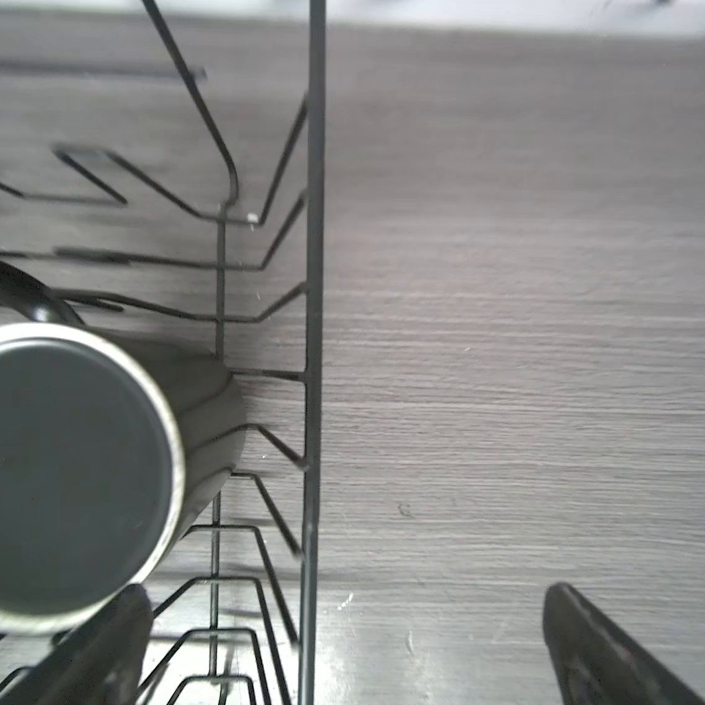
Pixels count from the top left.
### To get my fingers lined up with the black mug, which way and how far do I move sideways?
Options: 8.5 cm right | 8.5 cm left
8.5 cm left

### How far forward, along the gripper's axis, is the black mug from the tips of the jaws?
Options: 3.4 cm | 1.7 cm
3.4 cm

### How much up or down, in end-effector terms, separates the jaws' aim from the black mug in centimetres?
1.5 cm up.

